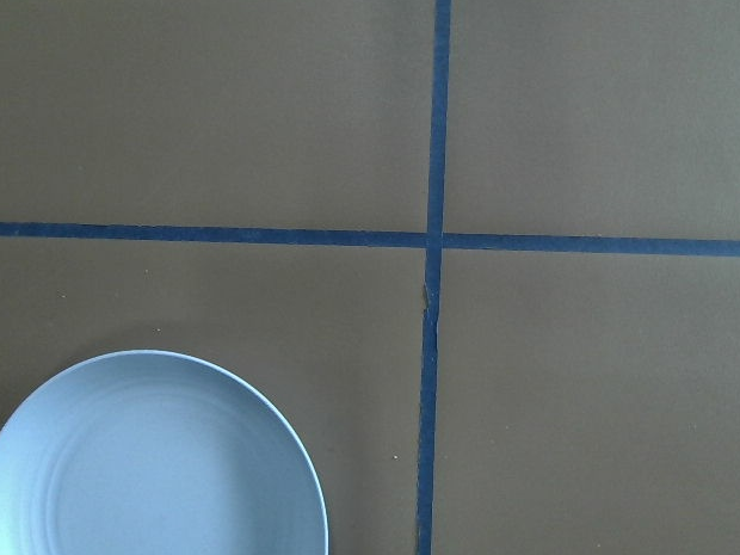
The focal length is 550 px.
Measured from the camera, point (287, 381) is 371 mm away.
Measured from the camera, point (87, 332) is 383 mm away.
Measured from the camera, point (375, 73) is 372 mm away.
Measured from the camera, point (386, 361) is 365 mm away.
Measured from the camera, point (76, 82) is 389 mm away.
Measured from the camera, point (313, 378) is 369 mm away.
